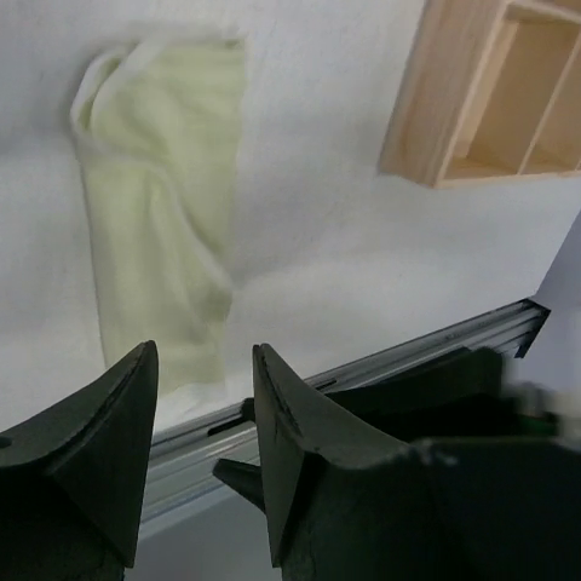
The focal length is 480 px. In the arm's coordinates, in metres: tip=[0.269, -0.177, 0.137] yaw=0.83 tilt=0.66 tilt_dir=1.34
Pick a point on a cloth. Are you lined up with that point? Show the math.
Cloth: pixel (156, 118)
Spot straight below the gripper: (73, 213)
Gap right in the picture ≈ 0.050 m
Gap up in the picture ≈ 0.040 m
Picture right, in the arm's axes = (cos(yaw), sin(yaw)) = (cos(0.83), sin(0.83)) = (0.675, 0.738)
Picture up, in the arm's axes = (-sin(yaw), cos(yaw)) = (-0.738, 0.675)
Move = gap right × picture right + gap up × picture up = 0.050 × (0.675, 0.738) + 0.040 × (-0.738, 0.675) = (0.004, 0.064) m
New position = tip + move = (0.269, -0.177) + (0.004, 0.064) = (0.273, -0.113) m
Length of the move = √(0.004² + 0.064²) = 0.064 m
Lined up (within 0.02 m)? 0.064 ≥ 0.02, so no
